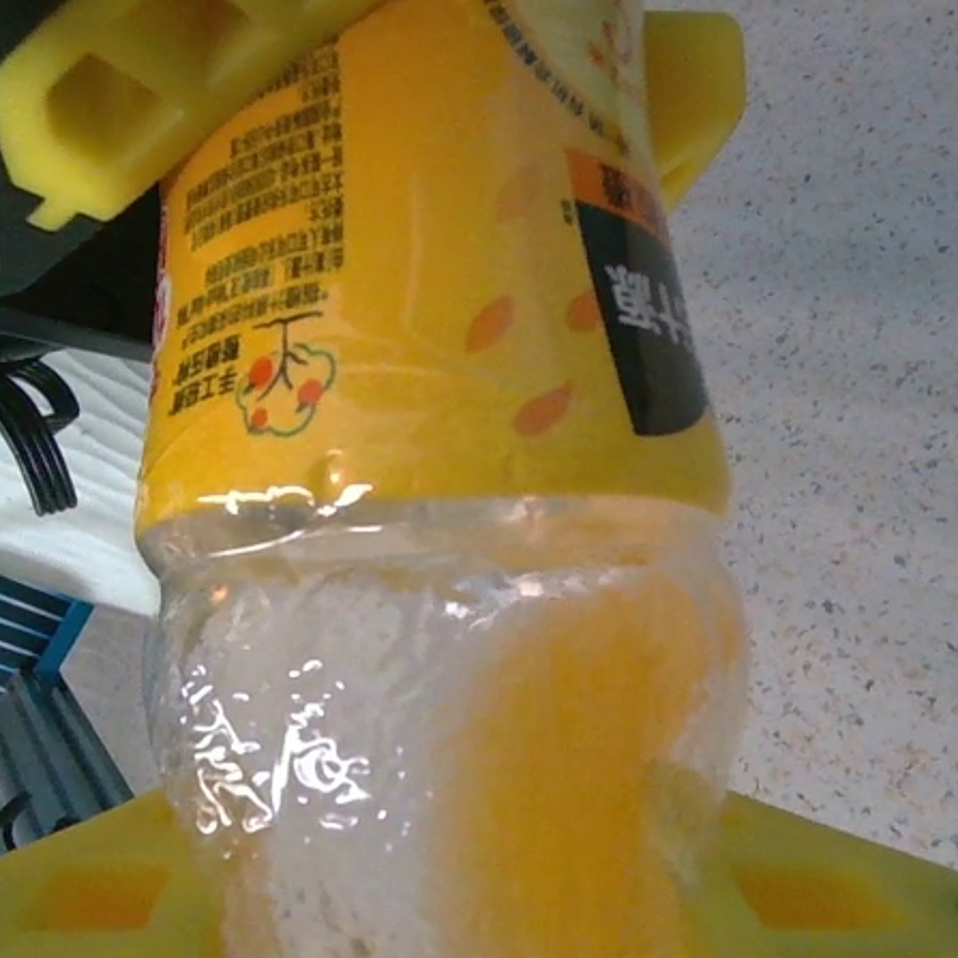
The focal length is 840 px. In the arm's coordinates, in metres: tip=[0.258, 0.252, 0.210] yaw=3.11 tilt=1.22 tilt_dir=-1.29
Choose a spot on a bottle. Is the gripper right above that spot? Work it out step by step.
Bottle: pixel (436, 369)
Where the gripper would land: (450, 817)
Error right in the picture ≈ 0.029 m
Error up in the picture ≈ 0.023 m
Picture right, in the arm's axes = (cos(yaw), sin(yaw)) = (cos(3.11), sin(3.11)) = (-1.000, 0.032)
Picture up, in the arm's axes = (-sin(yaw), cos(yaw)) = (-0.032, -1.000)
Move = error right × picture right + error up × picture up = 0.029 × (-1.000, 0.032) + 0.023 × (-0.032, -1.000) = (-0.030, -0.022) m
New position = tip + move = (0.258, 0.252) + (-0.030, -0.022) = (0.228, 0.230) m
Length of the move = √((-0.030)² + (-0.022)²) = 0.037 m
Lined up (within 0.02 m)? 0.037 ≥ 0.02, so no
